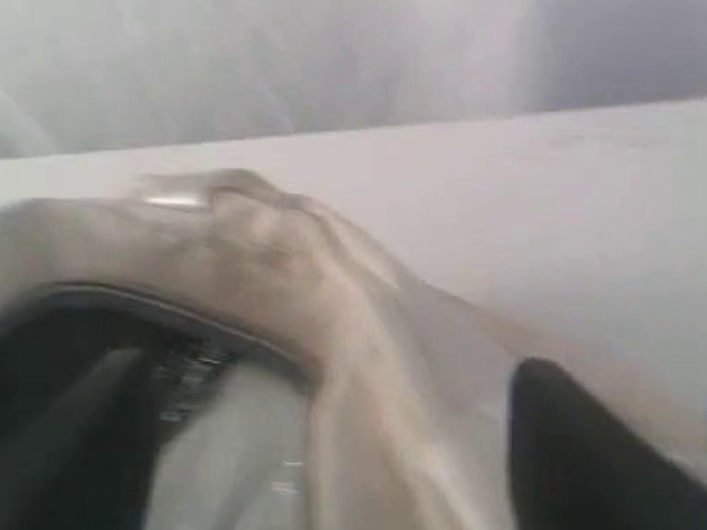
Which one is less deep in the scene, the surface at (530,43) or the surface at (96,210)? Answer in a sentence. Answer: Pretty sure it's the surface at (96,210).
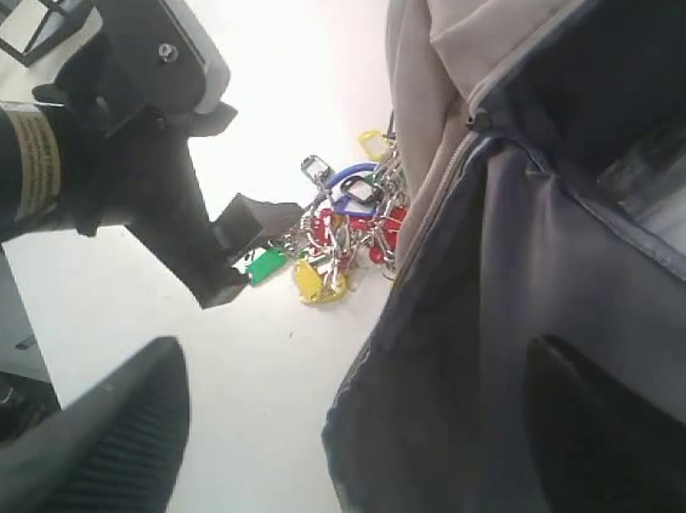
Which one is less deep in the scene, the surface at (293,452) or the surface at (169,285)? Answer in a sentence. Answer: Pretty sure it's the surface at (293,452).
